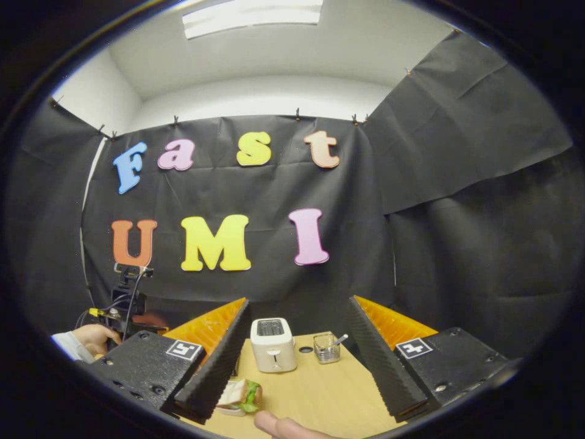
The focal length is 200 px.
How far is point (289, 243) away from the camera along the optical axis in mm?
908

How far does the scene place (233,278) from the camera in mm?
850

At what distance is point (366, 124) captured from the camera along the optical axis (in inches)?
41.09

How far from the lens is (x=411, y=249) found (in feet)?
2.379

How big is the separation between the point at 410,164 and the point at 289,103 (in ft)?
3.256

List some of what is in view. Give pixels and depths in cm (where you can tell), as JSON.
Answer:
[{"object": "white toaster", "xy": [272, 344], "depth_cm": 45.0}, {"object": "sandwich", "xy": [241, 394]}, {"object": "spoon", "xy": [342, 339]}, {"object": "table", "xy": [320, 389]}]

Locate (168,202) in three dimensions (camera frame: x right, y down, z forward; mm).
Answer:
(-640, -102, 864)

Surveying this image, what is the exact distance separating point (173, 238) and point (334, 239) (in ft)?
2.640

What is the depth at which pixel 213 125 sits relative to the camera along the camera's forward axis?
994 mm

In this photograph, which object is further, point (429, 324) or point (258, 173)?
point (258, 173)

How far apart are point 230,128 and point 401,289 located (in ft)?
4.414

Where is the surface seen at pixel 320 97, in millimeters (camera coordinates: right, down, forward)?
(226, -1140, 1301)

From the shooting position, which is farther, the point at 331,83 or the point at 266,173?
the point at 331,83

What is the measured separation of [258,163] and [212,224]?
424 millimetres

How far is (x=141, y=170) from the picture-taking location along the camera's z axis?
0.823 metres

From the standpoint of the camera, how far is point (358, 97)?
149.3 cm

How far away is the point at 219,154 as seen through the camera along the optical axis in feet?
3.208

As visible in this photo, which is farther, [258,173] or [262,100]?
[262,100]
